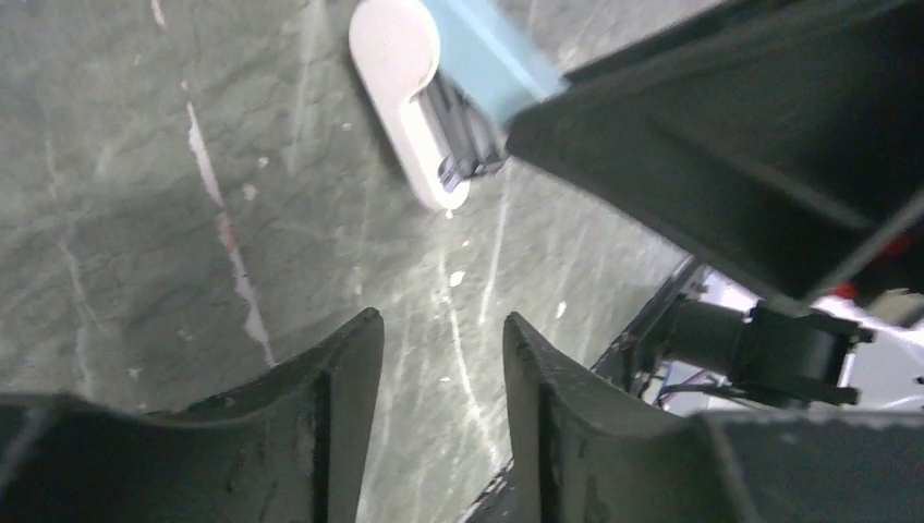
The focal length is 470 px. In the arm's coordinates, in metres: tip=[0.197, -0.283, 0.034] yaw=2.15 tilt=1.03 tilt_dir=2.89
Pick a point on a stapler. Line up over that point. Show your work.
Stapler: at (403, 97)
Spot straight below the gripper: (377, 298)
Gap right in the picture: about -0.008 m, after correcting for the viewing angle (in raw pixels, the point is right of the landing spot)
Gap up in the picture: about 0.066 m
Picture right, in the arm's axes = (cos(yaw), sin(yaw)) = (cos(2.15), sin(2.15)) = (-0.547, 0.837)
Picture up, in the arm's axes = (-sin(yaw), cos(yaw)) = (-0.837, -0.547)
Move = gap right * picture right + gap up * picture up = -0.008 * (-0.547, 0.837) + 0.066 * (-0.837, -0.547) = (-0.051, -0.043) m
New position = tip + move = (0.197, -0.283) + (-0.051, -0.043) = (0.146, -0.326) m
Distance to move = sqrt((-0.051)^2 + (-0.043)^2) = 0.067 m
Lined up to begin with (within 0.02 m)? 0.067 >= 0.02, so no
